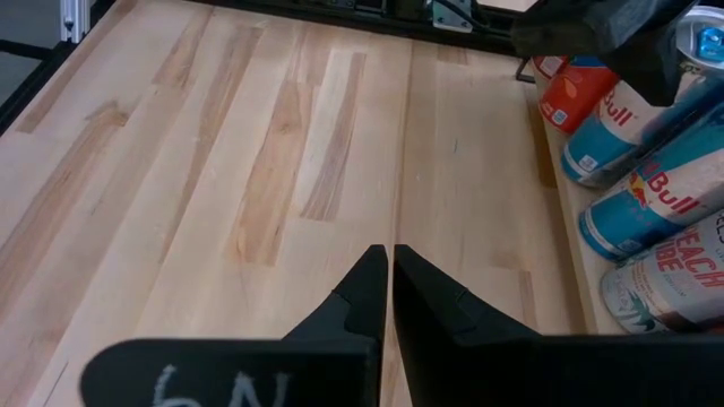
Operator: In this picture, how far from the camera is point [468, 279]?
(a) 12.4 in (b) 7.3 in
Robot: a
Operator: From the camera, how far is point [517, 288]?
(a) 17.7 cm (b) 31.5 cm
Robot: b
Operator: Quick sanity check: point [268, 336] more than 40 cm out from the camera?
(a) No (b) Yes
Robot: a
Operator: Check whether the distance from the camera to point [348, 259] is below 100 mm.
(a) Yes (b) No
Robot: b
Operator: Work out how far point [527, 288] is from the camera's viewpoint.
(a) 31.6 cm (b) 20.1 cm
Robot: a
